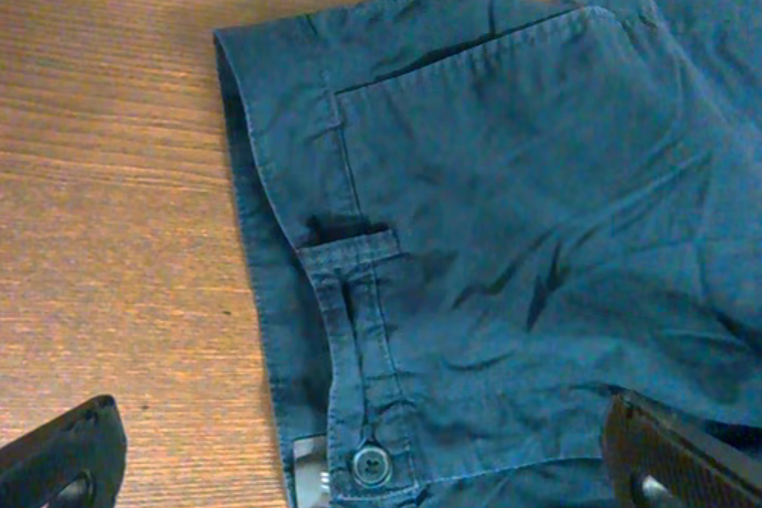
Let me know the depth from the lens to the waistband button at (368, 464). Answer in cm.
~22.3 centimeters
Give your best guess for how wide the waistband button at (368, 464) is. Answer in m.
~0.018 meters
